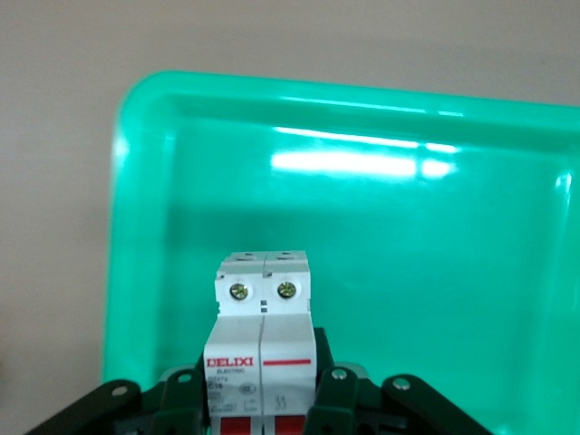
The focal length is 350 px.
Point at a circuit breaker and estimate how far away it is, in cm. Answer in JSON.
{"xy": [260, 346], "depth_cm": 11.6}
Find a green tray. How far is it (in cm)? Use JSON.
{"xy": [430, 207], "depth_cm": 24.9}
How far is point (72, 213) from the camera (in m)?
0.26
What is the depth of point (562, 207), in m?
0.24
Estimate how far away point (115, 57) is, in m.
0.25
